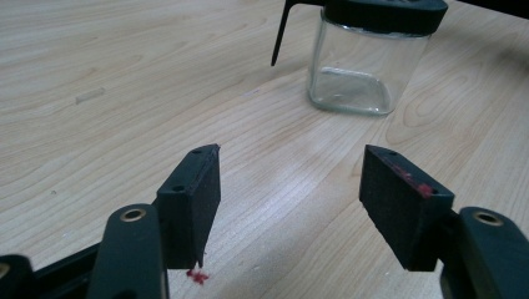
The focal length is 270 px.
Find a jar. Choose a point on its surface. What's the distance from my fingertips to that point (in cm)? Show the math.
Where the fingertips would meet: at (287, 167), depth ≈ 11.4 cm
Jar: at (356, 71), depth ≈ 18.9 cm
Ahead = object depth - fingertip depth = 18.9 - 11.4 = 7.5 cm
Right of the fingertips ≈ 5.4 cm
Down from the fingertips ≈ -6.2 cm
Total distance = √(ahead² + right² + down²) = √(7.5² + 5.4² + (-6.2)²) = 11.1 cm
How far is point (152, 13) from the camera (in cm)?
33.6
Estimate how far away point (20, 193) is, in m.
0.15
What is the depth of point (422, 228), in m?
0.07
